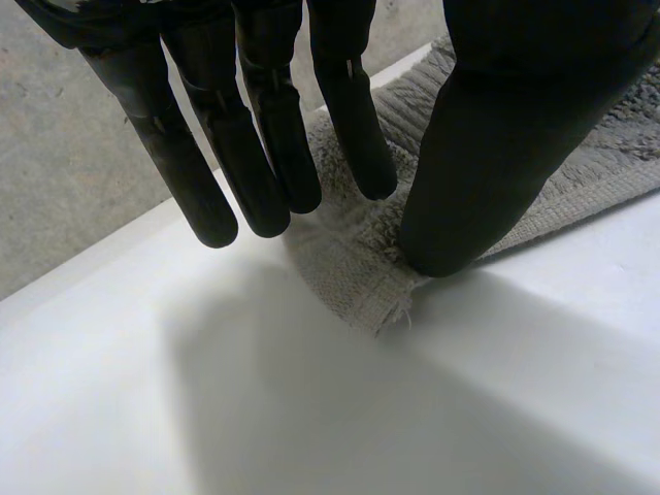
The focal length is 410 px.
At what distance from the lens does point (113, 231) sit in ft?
1.553

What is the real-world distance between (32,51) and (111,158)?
122 millimetres

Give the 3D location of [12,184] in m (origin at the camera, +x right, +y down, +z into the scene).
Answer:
(-0.333, -0.070, 0.420)

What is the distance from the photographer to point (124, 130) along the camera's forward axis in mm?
463

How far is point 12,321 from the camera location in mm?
376

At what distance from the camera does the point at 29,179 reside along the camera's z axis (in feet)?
1.398

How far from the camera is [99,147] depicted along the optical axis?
0.453 meters

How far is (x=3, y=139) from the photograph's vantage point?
409 mm

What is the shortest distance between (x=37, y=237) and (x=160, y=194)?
0.447ft

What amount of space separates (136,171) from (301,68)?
0.260 m

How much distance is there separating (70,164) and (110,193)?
0.049 metres

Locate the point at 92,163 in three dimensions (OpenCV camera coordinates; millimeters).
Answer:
(-269, -99, 452)

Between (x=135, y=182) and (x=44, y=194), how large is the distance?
0.301ft

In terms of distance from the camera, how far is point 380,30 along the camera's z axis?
608 millimetres

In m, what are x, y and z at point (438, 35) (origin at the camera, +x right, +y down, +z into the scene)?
(0.179, -0.358, 0.667)

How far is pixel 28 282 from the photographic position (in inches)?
17.28

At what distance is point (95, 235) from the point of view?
18.31 inches
